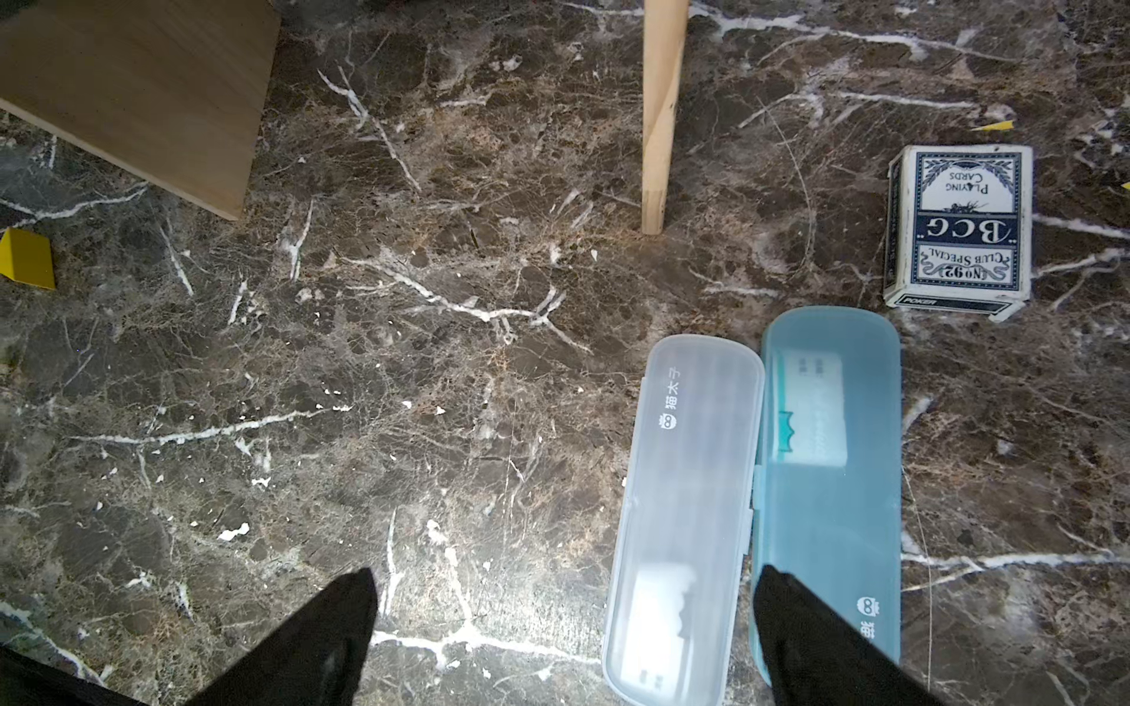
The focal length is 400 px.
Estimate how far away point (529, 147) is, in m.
0.324
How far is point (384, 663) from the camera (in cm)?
29.1
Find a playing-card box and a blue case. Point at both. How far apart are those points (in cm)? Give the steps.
Playing-card box: pixel (960, 231), depth ≈ 23.8 cm
Blue case: pixel (837, 464), depth ≈ 23.9 cm
Offset in the image plane ≈ 15.1 cm
Depth offset = 23.9 - 23.8 = 0.1 cm
Distance = √(offset in the image plane² + depth offset²) = √(15.1² + 0.1²) = 15.1 cm
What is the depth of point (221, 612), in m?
0.324
